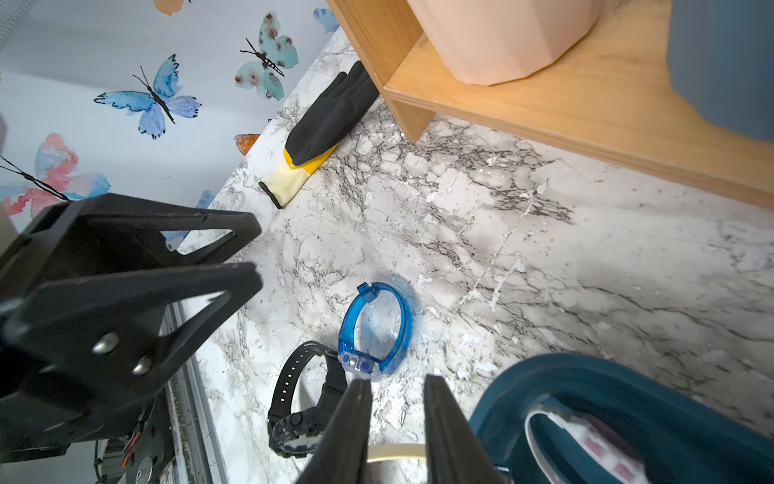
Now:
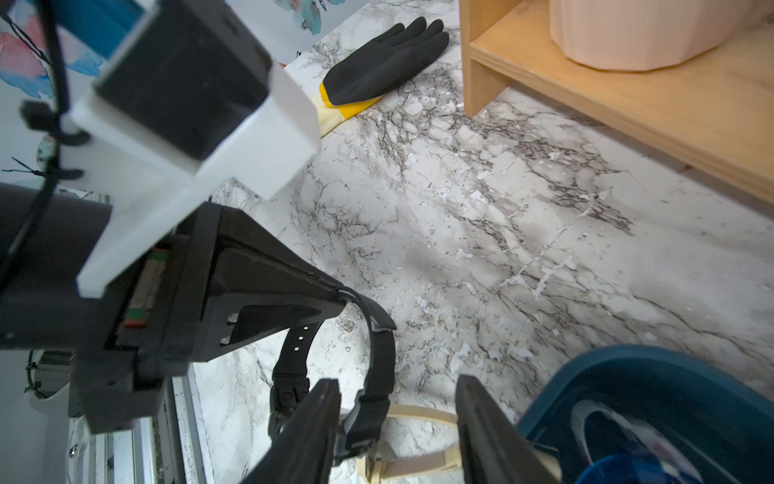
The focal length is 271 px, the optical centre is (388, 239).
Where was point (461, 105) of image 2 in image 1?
[403, 135]
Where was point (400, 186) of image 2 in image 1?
[362, 226]
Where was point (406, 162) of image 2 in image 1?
[365, 202]
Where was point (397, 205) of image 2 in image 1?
[362, 245]
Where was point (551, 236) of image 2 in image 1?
[499, 242]
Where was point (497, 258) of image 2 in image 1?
[453, 276]
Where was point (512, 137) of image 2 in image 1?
[452, 152]
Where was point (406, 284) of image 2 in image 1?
[378, 321]
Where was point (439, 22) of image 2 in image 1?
hidden
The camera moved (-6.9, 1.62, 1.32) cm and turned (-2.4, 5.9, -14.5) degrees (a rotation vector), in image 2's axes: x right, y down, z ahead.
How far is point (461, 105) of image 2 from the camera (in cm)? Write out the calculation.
Match in image 1: (403, 135)
Lens distortion: small, but non-square pixels can throw off triangulation
Depth: about 32.3 cm
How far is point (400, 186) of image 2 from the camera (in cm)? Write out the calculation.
Match in image 1: (362, 226)
Lens distortion: small
Corrected for the turn = (362, 226) rotated by (2.4, -5.9, 14.5) degrees = (339, 205)
Disparity in x = 339 - 400 = -61 px
Pixels from centre = 339 - 388 = -49 px
Depth = (focal length * move right - pixels from centre * move ahead) / disparity = (271 * (-6.9) - (-49) * 1.32) / (-61) = (-1869.9 - (-64.68)) / (-61) = -1805.22 / (-61) = 29.6 cm
